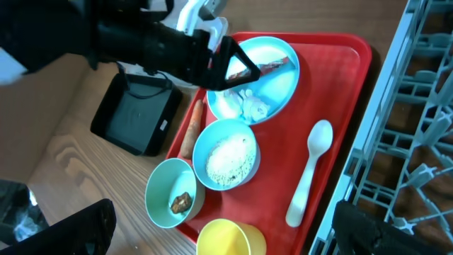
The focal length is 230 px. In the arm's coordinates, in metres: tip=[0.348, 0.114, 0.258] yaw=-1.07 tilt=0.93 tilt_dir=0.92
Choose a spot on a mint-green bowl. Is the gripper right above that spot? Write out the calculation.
Mint-green bowl: at (172, 180)
Spot straight below the gripper: (317, 219)
Gap right in the image ≈ -0.257 m
Gap up in the image ≈ 0.068 m
Image right, in the arm's axes = (cos(yaw), sin(yaw)) = (cos(-1.07), sin(-1.07)) = (0.480, -0.877)
Image up, in the arm's axes = (-sin(yaw), cos(yaw)) = (0.877, 0.480)
Move = gap right * image right + gap up * image up = -0.257 * (0.480, -0.877) + 0.068 * (0.877, 0.480) = (-0.064, 0.258) m
Goal = tip + move = (0.348, 0.114) + (-0.064, 0.258) = (0.284, 0.372) m
Length of the move = sqrt((-0.064)^2 + 0.258^2) = 0.266 m
Lined up (within 0.02 m)? 0.266 >= 0.02, so no
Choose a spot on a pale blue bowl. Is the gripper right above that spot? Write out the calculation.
Pale blue bowl: at (222, 128)
Spot straight below the gripper: (317, 219)
Gap right in the image ≈ -0.136 m
Gap up in the image ≈ 0.147 m
Image right, in the arm's axes = (cos(yaw), sin(yaw)) = (cos(-1.07), sin(-1.07)) = (0.480, -0.877)
Image up, in the arm's axes = (-sin(yaw), cos(yaw)) = (0.877, 0.480)
Move = gap right * image right + gap up * image up = -0.136 * (0.480, -0.877) + 0.147 * (0.877, 0.480) = (0.064, 0.190) m
Goal = tip + move = (0.348, 0.114) + (0.064, 0.190) = (0.412, 0.304) m
Length of the move = sqrt(0.064^2 + 0.190^2) = 0.200 m
Lined up (within 0.02 m)? 0.200 >= 0.02, so no
